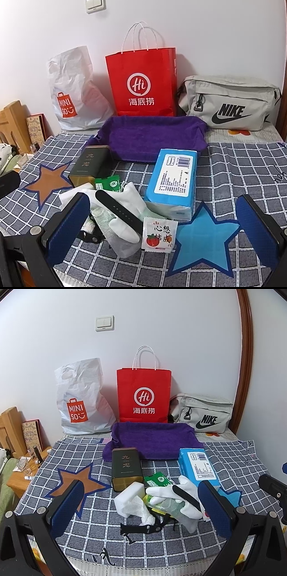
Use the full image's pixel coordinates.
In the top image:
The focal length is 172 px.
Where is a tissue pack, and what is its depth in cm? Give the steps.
Pixel: (173, 178)
Edge pixels: (149, 182), (194, 185)
Size in pixels = sqrt((194 - 149)**2 + (185 - 182)**2) = 45 px
Actual size ~ 9.1 cm
Depth = focal length * actual size / size in pixels = 172 * 9.1 / 45 = 34.8 cm
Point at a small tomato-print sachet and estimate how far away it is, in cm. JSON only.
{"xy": [158, 237], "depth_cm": 26.1}
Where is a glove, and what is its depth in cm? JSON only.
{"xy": [129, 206], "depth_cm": 27.6}
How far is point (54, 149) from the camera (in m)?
0.551
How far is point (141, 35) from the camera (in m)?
0.567
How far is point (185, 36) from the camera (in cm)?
55.5
